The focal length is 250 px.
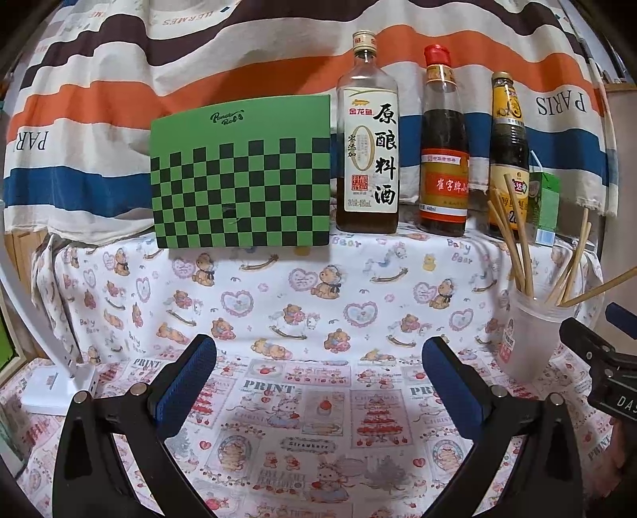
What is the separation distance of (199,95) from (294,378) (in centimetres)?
35.9

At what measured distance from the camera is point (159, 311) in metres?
0.255

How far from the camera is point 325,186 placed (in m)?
0.196

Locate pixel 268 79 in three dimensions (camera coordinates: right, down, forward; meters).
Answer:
(-0.065, -0.250, 0.253)

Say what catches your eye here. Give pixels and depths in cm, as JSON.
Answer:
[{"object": "printed tablecloth", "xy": [303, 414], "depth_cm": 19.8}]

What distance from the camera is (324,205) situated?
202 millimetres

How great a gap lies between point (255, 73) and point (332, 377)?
38.4 centimetres

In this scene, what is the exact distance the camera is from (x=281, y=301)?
25.5cm

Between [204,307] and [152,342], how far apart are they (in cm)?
10.9

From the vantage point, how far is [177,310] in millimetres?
258

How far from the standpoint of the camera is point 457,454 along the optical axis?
0.134m

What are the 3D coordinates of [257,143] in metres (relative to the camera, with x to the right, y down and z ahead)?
(-0.049, -0.102, 0.182)

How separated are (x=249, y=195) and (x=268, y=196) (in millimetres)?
17

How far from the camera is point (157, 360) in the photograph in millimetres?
251

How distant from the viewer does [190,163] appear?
18.6 cm

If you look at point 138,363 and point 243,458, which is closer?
point 243,458

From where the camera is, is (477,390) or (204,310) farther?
(204,310)

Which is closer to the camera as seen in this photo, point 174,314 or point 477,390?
point 477,390
